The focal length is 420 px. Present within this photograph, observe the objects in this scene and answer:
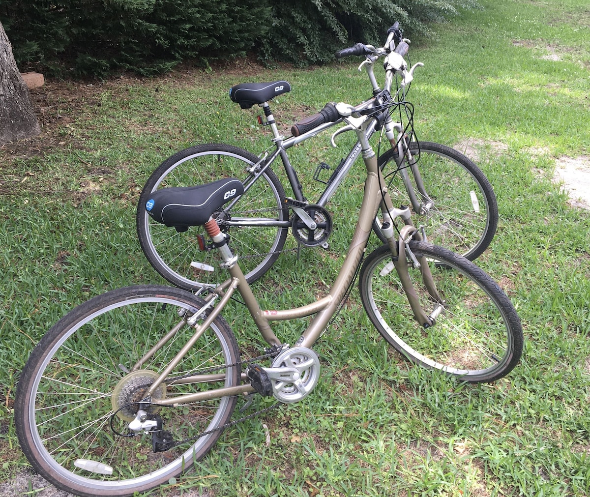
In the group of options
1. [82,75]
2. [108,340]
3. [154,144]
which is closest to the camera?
[108,340]

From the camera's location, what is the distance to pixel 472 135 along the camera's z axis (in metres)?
5.06

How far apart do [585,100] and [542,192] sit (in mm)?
3587

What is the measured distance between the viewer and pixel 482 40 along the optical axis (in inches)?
398

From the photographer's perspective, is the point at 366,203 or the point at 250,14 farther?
the point at 250,14

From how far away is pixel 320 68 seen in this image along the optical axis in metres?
8.25

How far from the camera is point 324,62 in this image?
8430 millimetres

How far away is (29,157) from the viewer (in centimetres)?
411

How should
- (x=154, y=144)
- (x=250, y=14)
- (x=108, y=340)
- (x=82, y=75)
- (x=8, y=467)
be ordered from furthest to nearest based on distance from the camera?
1. (x=250, y=14)
2. (x=82, y=75)
3. (x=154, y=144)
4. (x=108, y=340)
5. (x=8, y=467)

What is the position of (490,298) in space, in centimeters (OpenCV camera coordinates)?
(92, 24, 197)

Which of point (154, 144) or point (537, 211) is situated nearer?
point (537, 211)

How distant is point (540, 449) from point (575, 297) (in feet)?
4.13

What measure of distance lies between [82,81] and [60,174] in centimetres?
298

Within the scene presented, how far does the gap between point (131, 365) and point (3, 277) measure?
124cm

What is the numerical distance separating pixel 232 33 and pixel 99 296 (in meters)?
6.89

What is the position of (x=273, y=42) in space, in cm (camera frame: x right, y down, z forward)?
(-41, -399, 810)

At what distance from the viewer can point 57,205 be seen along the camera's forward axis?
137 inches

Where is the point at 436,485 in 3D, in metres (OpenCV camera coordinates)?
(0.60, 1.00, 1.77)

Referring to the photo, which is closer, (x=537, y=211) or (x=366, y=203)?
(x=366, y=203)

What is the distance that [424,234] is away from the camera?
220cm

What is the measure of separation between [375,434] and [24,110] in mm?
4574

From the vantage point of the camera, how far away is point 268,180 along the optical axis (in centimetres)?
277

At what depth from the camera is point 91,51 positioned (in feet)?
20.7
